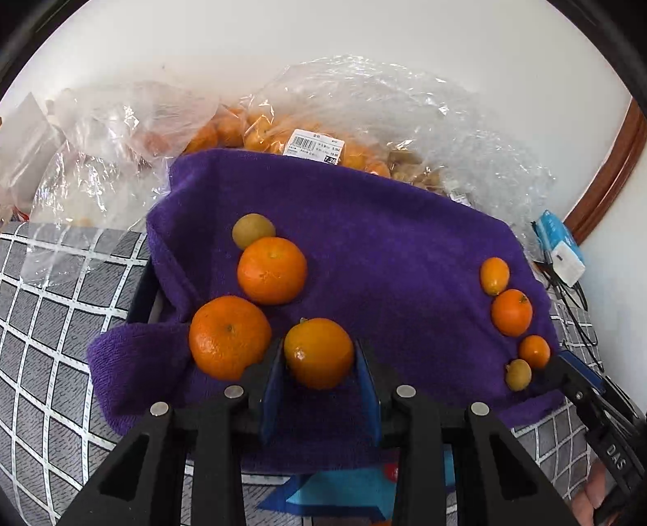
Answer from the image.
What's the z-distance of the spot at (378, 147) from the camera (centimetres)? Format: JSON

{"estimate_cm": 27.4}

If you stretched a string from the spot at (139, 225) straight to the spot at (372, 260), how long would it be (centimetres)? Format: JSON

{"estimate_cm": 18.3}

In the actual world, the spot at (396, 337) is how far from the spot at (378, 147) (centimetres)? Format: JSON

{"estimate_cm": 22.4}

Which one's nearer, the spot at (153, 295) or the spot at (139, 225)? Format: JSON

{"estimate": "spot at (153, 295)"}

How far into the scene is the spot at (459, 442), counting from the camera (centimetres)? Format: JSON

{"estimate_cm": 5.8}

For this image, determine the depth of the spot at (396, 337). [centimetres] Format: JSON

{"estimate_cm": 15.3}

